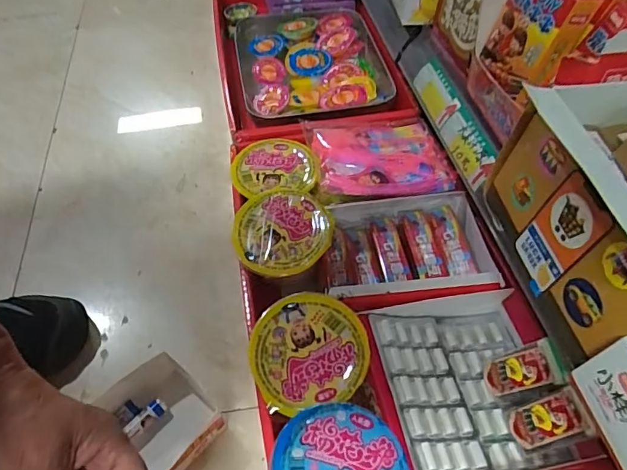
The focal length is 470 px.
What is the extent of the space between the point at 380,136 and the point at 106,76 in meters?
0.575

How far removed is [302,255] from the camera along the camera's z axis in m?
0.428

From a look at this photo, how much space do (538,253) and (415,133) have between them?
276 millimetres

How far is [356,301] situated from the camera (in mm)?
405

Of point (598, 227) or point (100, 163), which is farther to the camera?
point (100, 163)

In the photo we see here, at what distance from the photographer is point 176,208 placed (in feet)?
2.031

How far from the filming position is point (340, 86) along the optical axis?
2.140 feet

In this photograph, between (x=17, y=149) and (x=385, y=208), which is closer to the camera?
(x=385, y=208)

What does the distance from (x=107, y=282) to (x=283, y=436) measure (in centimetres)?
32.5

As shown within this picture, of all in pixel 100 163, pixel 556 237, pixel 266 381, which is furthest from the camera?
pixel 100 163

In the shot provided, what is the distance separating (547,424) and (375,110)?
379 millimetres

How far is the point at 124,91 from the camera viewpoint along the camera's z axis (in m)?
0.804

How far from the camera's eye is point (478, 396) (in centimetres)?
39.4

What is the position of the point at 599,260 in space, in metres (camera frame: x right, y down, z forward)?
(0.149, 0.013, 0.268)

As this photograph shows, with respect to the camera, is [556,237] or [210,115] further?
[210,115]

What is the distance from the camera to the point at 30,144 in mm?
720

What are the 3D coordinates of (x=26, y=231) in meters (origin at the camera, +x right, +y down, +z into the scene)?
(-0.382, -0.005, 0.596)

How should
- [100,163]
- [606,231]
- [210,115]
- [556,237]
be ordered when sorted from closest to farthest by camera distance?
1. [606,231]
2. [556,237]
3. [100,163]
4. [210,115]

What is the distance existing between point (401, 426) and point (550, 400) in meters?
0.107

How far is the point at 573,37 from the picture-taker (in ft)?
1.162

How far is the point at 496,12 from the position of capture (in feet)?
1.315

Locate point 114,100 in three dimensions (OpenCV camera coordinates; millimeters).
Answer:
(-346, -233, 786)

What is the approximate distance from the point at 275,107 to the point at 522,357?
42.5 cm
